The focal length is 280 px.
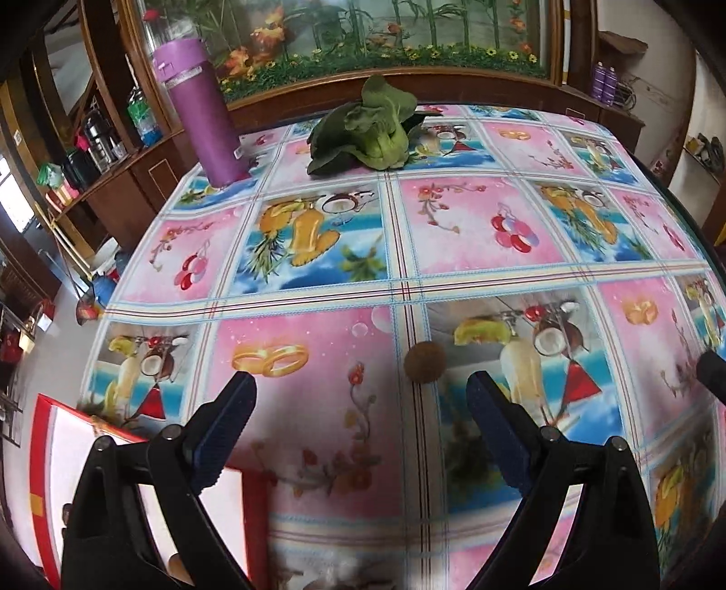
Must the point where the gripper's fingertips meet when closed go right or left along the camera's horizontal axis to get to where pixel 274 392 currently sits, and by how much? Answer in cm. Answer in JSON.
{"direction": "left", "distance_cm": 5.0}

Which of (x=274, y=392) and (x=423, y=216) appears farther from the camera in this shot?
(x=423, y=216)

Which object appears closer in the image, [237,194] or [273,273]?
[273,273]

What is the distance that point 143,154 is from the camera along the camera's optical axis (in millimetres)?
815

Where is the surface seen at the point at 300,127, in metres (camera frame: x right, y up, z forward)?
(-0.099, 0.284, 0.390)

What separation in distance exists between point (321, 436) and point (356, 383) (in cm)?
3.5

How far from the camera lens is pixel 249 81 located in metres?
0.802

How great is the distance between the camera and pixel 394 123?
0.236 meters

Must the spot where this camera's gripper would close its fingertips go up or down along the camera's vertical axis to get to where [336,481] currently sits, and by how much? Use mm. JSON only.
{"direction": "down", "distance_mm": 58}

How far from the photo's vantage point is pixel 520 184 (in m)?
0.239

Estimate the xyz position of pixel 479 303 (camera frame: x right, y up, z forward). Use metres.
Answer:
(0.076, -0.002, 0.168)

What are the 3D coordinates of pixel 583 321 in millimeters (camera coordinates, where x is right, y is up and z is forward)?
(153, -15, 147)

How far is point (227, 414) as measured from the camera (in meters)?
0.082

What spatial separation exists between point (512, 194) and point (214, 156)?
0.348 meters

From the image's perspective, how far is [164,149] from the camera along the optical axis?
0.883 m

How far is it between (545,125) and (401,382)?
1.501ft

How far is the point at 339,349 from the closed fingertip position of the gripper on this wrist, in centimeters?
3.6

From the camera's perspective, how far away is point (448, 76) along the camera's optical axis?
0.786 meters

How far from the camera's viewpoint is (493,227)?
0.206 m

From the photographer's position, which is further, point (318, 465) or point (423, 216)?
point (423, 216)

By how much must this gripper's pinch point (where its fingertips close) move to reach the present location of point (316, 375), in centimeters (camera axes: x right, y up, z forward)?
(-2.5, -0.9, 2.6)

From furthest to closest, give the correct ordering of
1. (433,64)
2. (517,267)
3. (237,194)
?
(433,64) → (237,194) → (517,267)

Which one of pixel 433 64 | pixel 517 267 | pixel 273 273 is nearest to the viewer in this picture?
pixel 517 267

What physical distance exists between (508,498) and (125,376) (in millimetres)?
281

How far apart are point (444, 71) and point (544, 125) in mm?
757

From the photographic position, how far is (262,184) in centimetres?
29.9

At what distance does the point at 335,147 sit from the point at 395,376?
22.1 cm
